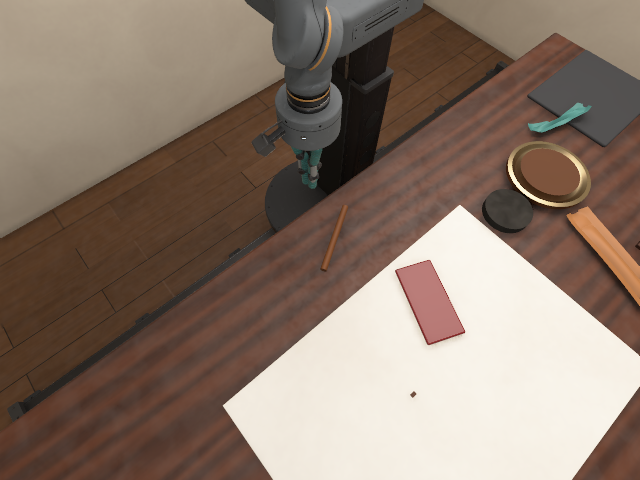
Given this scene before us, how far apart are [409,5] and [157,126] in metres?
1.514

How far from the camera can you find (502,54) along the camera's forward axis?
2.347 metres

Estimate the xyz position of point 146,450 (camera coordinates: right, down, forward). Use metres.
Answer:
(-0.325, 0.395, 0.707)

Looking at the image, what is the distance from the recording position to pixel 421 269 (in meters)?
0.867

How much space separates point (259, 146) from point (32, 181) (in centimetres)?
160.0

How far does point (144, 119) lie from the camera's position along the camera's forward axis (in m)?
1.801

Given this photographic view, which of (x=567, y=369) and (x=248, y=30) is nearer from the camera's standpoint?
(x=567, y=369)

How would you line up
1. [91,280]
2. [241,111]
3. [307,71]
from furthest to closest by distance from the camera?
[241,111]
[91,280]
[307,71]

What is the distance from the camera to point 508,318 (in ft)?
2.708

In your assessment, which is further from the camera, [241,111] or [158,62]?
[241,111]

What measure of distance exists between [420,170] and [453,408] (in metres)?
0.581

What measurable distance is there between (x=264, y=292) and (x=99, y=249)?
123.5 cm

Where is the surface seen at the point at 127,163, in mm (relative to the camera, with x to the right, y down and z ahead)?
(-977, -388, 1913)

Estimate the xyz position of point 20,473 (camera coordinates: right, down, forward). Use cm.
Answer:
(-54.6, 42.6, 68.8)

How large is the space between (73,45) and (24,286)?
1019mm

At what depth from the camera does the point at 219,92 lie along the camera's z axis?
1.988 metres

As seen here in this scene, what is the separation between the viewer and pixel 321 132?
0.554m

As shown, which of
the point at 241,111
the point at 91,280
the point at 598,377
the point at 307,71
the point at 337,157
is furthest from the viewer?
the point at 241,111

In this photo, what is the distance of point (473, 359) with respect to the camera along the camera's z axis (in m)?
0.785

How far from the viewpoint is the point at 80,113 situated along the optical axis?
1577mm

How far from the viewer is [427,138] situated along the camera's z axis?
105.7 cm

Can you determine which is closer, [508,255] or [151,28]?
[508,255]

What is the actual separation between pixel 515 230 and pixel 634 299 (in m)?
0.291
